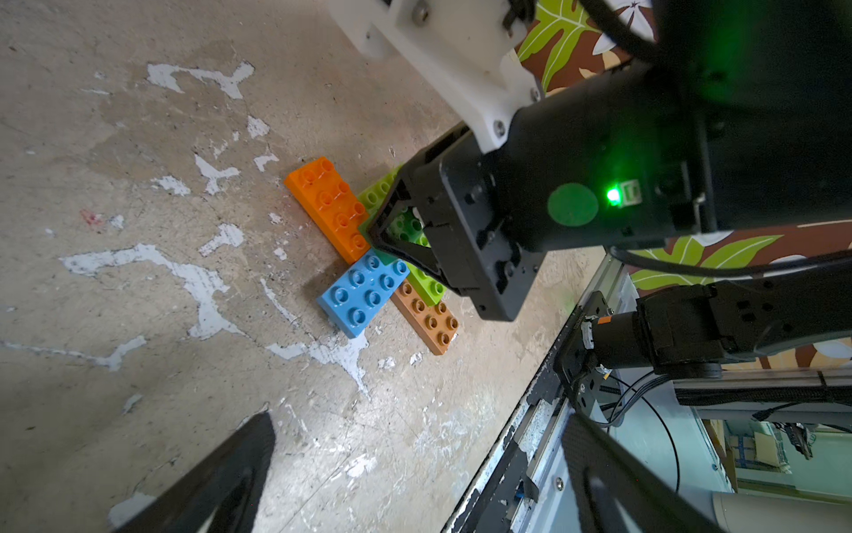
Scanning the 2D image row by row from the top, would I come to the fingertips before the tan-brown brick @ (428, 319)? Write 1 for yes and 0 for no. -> 0.
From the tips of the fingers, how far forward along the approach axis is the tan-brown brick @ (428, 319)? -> 125 mm from the fingertips.
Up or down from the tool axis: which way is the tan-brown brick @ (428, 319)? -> The gripper should go down.
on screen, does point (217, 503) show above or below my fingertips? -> Point (217, 503) appears below the fingertips in the image.
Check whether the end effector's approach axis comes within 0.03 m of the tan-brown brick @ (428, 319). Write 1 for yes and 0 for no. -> 0
